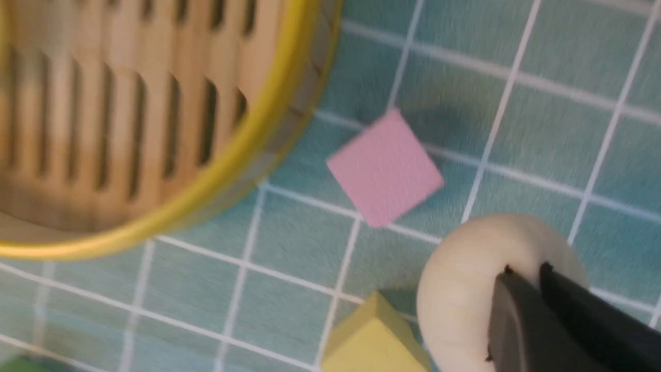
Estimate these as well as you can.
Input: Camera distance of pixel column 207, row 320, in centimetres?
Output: 24.1
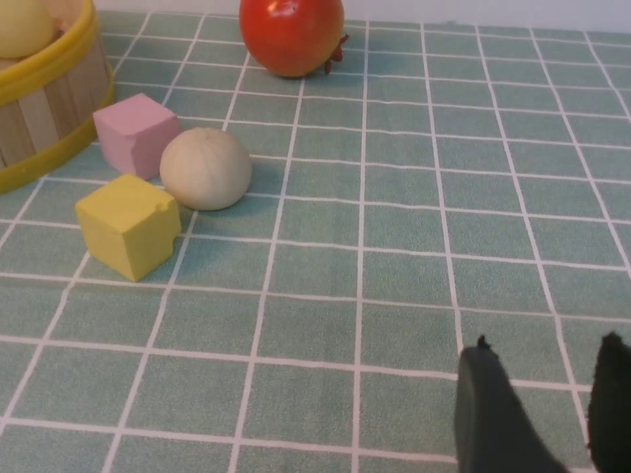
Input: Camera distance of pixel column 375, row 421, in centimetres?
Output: 25.4
